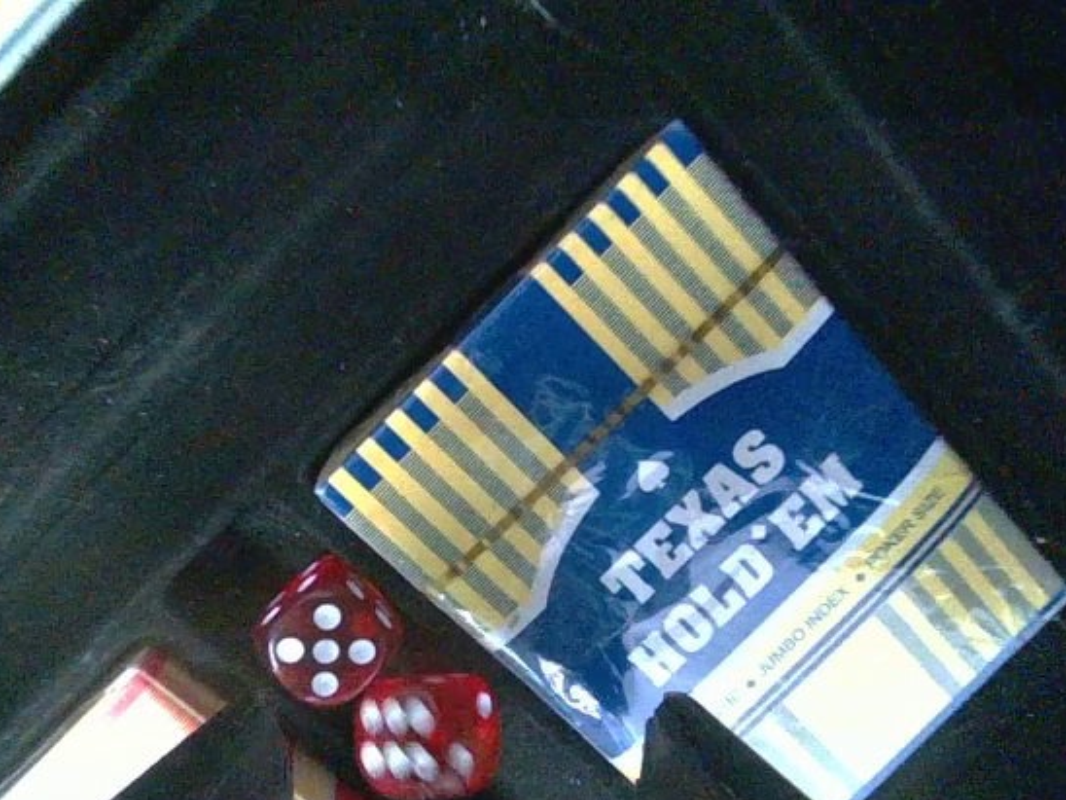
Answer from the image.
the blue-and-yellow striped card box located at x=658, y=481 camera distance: 4 in
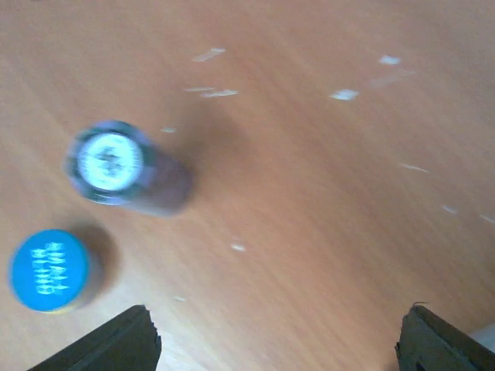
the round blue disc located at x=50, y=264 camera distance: 8 in
